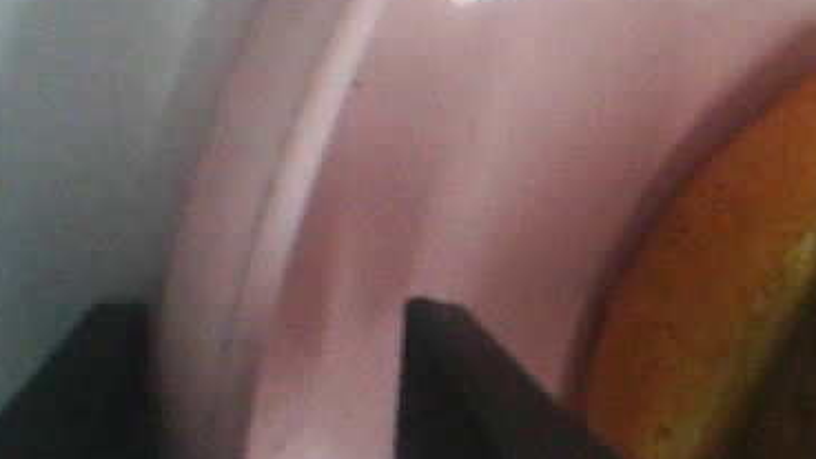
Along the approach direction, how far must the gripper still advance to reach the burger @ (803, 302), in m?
0.017 m

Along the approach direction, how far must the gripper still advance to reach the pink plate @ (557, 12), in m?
0.028 m

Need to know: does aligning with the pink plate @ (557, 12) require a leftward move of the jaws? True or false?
false

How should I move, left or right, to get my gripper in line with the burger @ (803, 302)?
right

